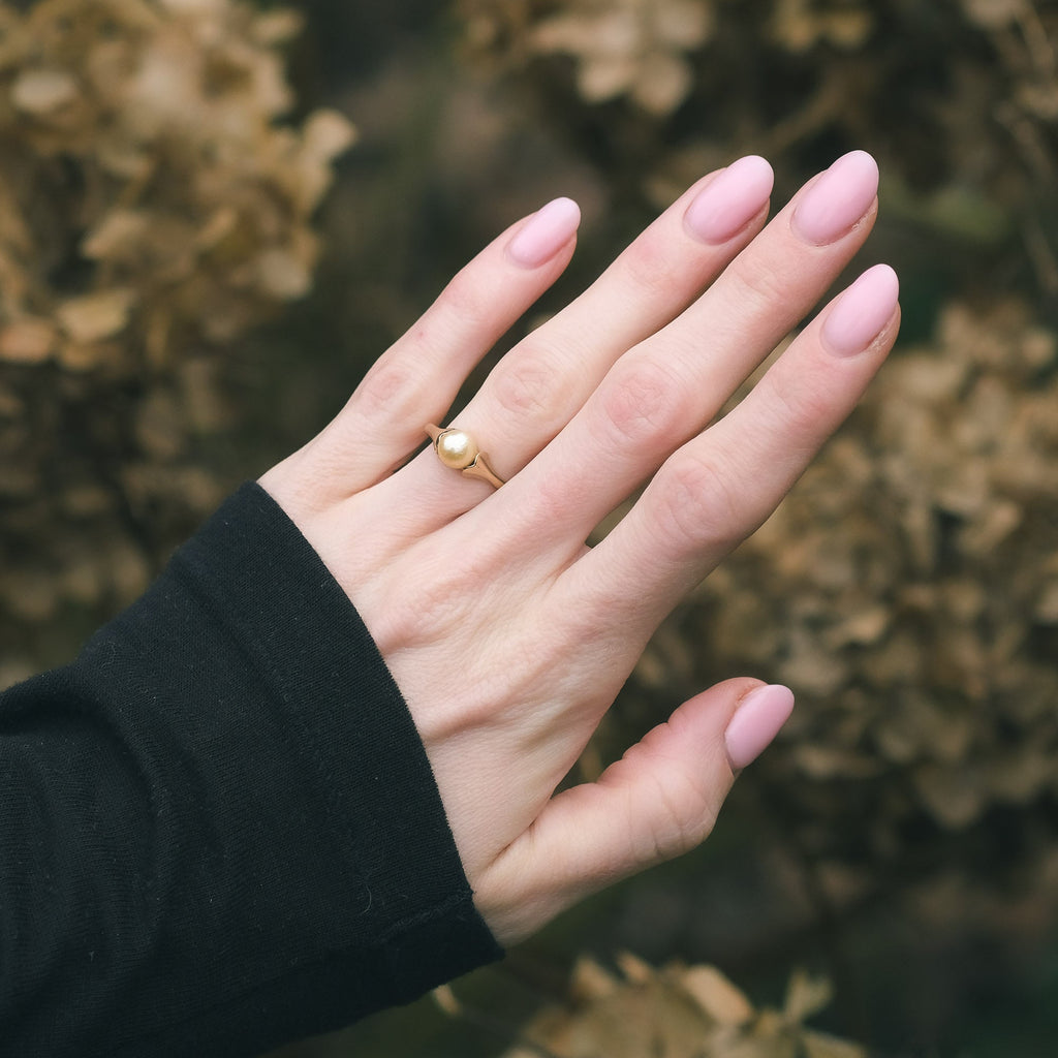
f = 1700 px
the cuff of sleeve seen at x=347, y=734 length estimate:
9.4 cm
